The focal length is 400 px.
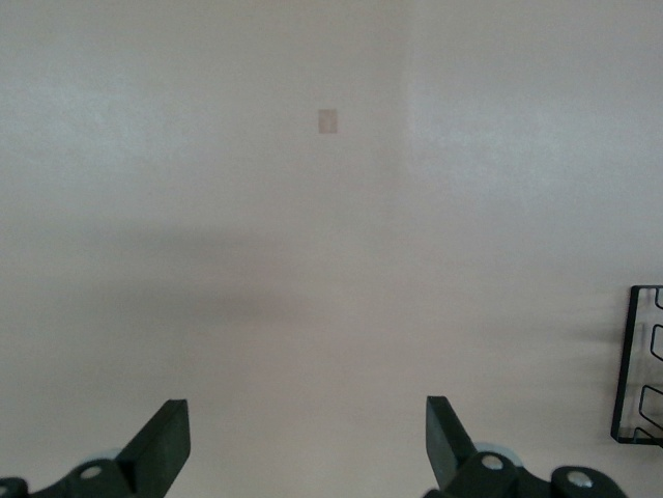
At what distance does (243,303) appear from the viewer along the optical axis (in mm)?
553

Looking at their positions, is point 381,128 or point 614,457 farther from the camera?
point 614,457

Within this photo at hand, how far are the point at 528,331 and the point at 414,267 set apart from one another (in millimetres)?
182

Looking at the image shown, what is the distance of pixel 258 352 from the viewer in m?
0.564

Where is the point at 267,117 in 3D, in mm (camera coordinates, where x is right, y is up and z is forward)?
(-85, 173, 510)

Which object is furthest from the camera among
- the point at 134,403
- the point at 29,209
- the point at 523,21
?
the point at 134,403

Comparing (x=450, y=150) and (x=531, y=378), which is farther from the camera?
(x=531, y=378)

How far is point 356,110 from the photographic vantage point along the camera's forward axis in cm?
50.5

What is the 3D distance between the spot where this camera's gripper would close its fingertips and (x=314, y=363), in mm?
411

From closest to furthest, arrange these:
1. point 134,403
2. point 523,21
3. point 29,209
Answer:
point 523,21 → point 29,209 → point 134,403

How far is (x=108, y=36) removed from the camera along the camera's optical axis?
500 millimetres

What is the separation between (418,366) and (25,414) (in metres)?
0.583

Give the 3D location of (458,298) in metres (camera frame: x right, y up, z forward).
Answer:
(0.167, -0.061, 0.542)

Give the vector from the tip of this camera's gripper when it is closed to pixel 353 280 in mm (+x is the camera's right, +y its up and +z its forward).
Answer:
(36, 26, 378)

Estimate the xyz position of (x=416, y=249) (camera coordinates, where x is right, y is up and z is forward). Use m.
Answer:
(0.109, 0.005, 0.533)

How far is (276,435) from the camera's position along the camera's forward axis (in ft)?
1.919

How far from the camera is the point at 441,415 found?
0.131 meters

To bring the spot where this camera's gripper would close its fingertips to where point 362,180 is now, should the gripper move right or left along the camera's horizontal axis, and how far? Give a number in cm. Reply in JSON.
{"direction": "right", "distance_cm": 4.6}

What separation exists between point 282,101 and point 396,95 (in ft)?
0.471

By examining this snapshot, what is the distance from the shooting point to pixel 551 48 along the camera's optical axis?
0.485m

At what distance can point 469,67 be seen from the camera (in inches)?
19.39

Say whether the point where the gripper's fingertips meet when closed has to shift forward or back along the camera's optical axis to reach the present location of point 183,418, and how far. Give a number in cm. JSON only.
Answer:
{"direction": "back", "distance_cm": 1.9}

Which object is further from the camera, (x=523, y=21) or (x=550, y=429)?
(x=550, y=429)

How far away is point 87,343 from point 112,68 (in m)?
0.377

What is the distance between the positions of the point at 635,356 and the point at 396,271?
0.351 m

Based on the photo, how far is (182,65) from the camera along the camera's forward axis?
0.503m

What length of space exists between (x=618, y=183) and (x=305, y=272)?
42.2 centimetres
